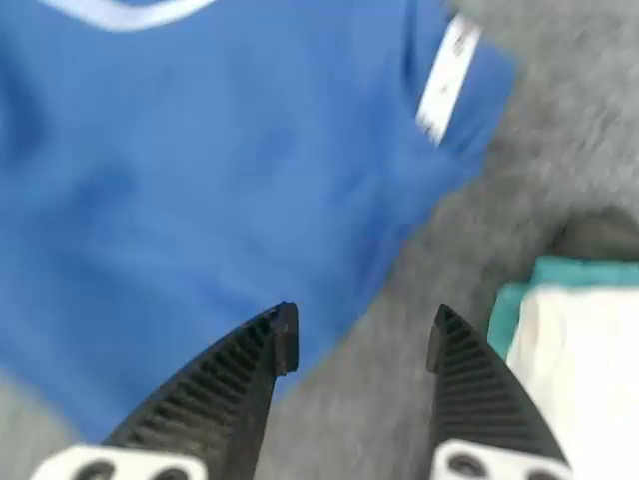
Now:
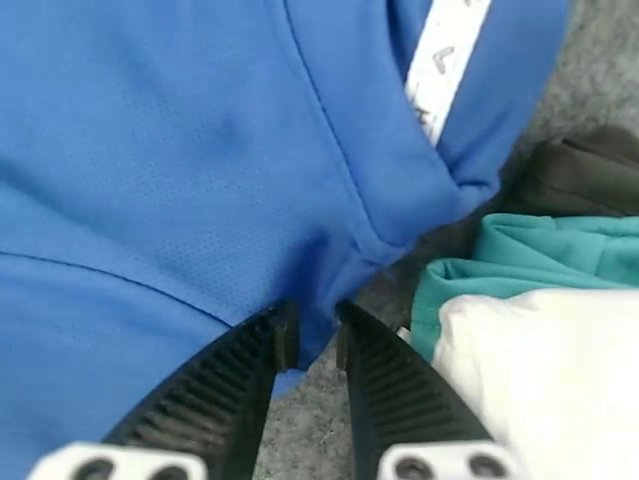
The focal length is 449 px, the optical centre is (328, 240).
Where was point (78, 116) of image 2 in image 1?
[275, 176]
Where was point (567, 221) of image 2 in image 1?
[593, 266]
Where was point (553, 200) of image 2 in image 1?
[584, 252]
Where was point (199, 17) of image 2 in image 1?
[362, 120]
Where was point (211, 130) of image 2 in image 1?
[360, 191]
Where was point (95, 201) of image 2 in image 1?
[276, 233]
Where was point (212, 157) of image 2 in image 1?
[359, 209]
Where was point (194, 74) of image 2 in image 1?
[354, 155]
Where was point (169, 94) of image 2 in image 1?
[336, 166]
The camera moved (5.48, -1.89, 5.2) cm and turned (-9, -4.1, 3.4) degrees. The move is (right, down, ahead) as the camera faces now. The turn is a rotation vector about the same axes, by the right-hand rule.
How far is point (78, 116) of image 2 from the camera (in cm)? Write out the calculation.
Same point in image 1: (275, 176)
Lens distortion: small
Corrected for the turn = (275, 176) rotated by (9, 4.1, -3.4) degrees = (300, 105)
Parallax in x = 300 − 78 = 222 px
Pixels from centre = 300 − 328 = -28 px
Depth = (focal length × move right − pixels from centre × move ahead) / parallax = (449 × 5.48 − (-28) × 5.2) / 222 = (2460.52 − (-145.6)) / 222 = 2606.12 / 222 = 11.7 cm
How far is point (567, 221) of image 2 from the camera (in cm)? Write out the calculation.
Same point in image 1: (593, 266)
Lens distortion: small
Corrected for the turn = (593, 266) rotated by (9, 4.1, -3.4) degrees = (639, 177)
Parallax in x = 639 − 567 = 72 px
Pixels from centre = 639 − 328 = 311 px
Depth = (focal length × move right − pixels from centre × move ahead) / parallax = (449 × 5.48 − 311 × 5.2) / 72 = (2460.52 − 1617.2) / 72 = 843.32 / 72 = 11.7 cm
